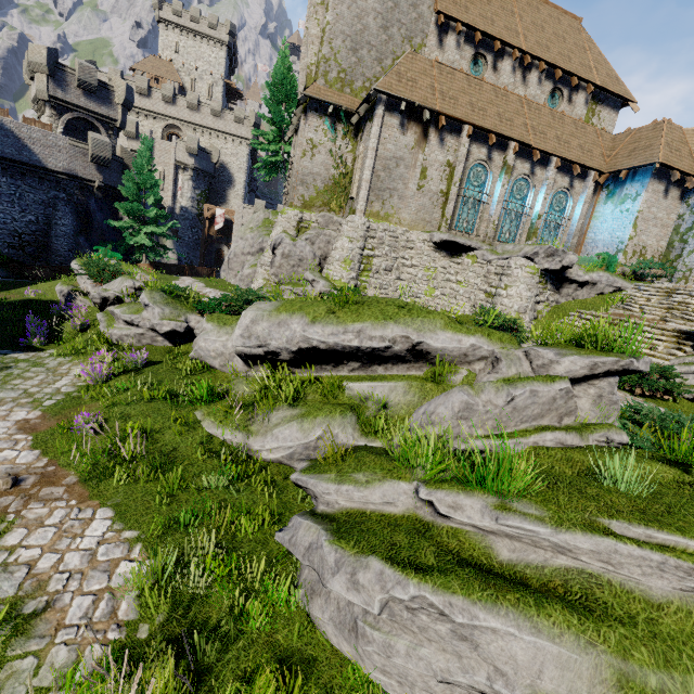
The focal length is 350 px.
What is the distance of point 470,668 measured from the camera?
3.11 metres

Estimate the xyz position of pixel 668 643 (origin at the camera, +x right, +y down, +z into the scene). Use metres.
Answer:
(2.59, 2.39, 2.79)

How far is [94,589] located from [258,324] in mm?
6266

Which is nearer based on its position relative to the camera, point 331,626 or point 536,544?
point 536,544

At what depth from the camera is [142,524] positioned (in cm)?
559

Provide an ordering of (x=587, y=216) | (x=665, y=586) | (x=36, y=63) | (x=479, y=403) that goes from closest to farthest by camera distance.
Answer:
(x=665, y=586), (x=479, y=403), (x=587, y=216), (x=36, y=63)

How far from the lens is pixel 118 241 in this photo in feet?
90.3

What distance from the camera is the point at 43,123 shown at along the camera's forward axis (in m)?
27.9

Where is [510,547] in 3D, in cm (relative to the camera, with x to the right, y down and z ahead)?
(179, 219, 380)

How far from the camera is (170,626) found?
169 inches

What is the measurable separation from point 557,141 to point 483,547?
24161 mm

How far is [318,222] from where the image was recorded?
20.2m

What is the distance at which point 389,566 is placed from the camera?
134 inches

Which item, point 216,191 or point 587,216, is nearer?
point 587,216

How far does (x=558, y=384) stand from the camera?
18.6 ft

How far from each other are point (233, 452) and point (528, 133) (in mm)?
22442

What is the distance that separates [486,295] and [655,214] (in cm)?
1201

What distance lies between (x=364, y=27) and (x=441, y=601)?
25.0 m

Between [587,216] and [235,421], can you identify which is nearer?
[235,421]

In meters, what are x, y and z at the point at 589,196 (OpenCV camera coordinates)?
(14.78, -9.16, 21.16)

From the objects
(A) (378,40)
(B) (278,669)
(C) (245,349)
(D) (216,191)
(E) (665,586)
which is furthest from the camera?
(D) (216,191)

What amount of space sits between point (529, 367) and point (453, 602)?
17.8ft

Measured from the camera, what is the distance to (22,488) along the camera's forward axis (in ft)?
19.1
